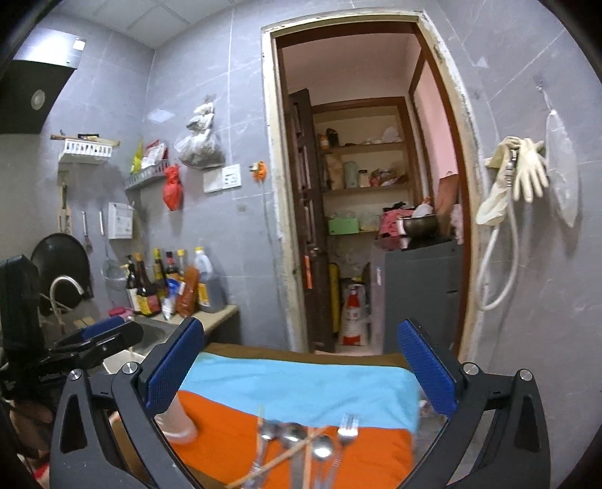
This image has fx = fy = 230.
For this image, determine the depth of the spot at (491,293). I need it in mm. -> Around 615 millimeters.
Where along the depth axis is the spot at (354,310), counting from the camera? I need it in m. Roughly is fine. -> Around 1.70 meters.
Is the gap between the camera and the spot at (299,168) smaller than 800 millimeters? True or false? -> False.
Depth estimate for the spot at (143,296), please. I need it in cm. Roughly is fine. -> Around 77 centimeters.
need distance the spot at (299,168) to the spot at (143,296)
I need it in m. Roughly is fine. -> Around 1.28 meters.
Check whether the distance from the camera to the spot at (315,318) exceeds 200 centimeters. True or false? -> False.
